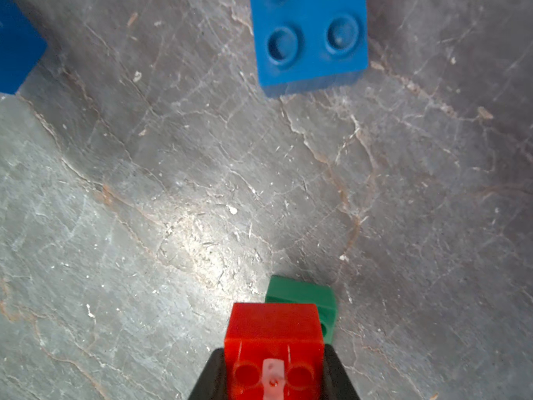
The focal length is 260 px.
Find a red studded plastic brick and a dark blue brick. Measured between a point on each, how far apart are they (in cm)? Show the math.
Red studded plastic brick: at (274, 347), depth ≈ 8.3 cm
Dark blue brick: at (308, 31), depth ≈ 7.4 cm
Gap across the image ≈ 8.8 cm
Depth gap = 8.3 − 7.4 = 0.9 cm
Total distance = √(gap across the image² + depth gap²) = √(8.8² + 0.9²) = 8.8 cm
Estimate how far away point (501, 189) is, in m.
0.111
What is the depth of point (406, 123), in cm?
11.0
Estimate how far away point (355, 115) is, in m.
0.112
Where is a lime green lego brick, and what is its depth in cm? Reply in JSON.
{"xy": [287, 291], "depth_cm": 12.1}
